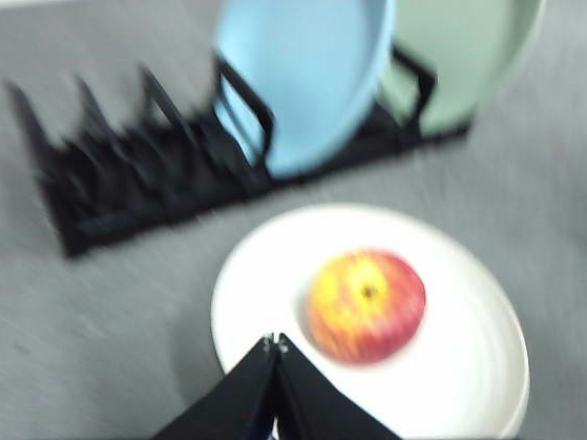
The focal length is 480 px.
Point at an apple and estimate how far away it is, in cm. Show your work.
Location: (365, 304)
Opposite edges: (305, 314), (425, 298)
Span in pixels = √((425 - 305)² + (314 - 298)²) = 121 px
Physical span ≈ 7.2 cm
Depth = focal length × physical span / span in pixels = 480 × 7.2 / 121 = 28.6 cm
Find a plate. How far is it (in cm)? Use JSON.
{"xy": [455, 368], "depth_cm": 31.2}
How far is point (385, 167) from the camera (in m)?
0.461
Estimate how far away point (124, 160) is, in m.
0.406
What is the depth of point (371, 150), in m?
0.444
